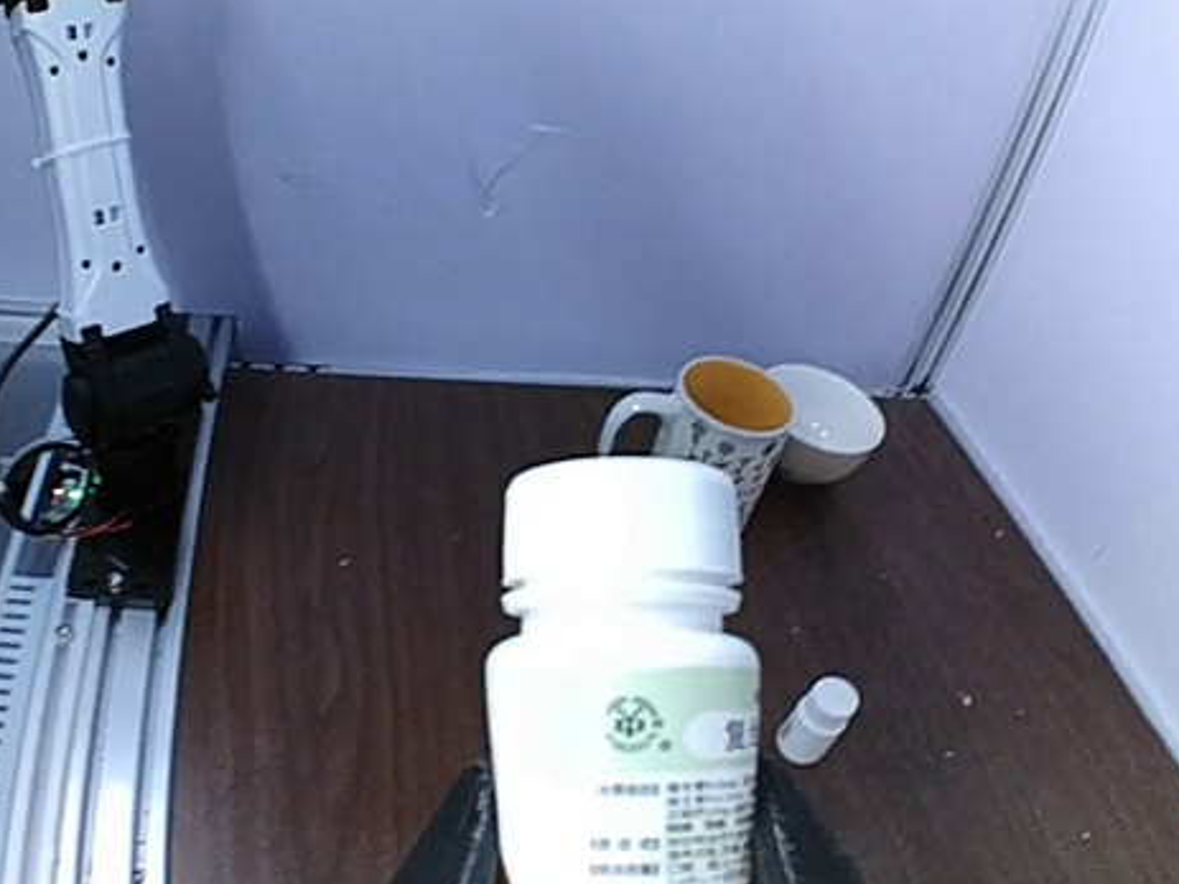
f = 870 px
Give me a length estimate for the white ribbed round cap at (597,518). In mm, please. A rough figure will do. Answer: 24 mm
What is the direct line distance between the white labelled bottle at (620,691) and the white bowl at (836,431)? In mm, please. A rough figure will do. Answer: 680 mm
I'd like to know which is nearer the camera: the white bowl or the white labelled bottle. Answer: The white labelled bottle
How wide should I open the fingers to get around the white ribbed round cap at (597,518)? In mm, please. A rough figure will do. Answer: 12 mm
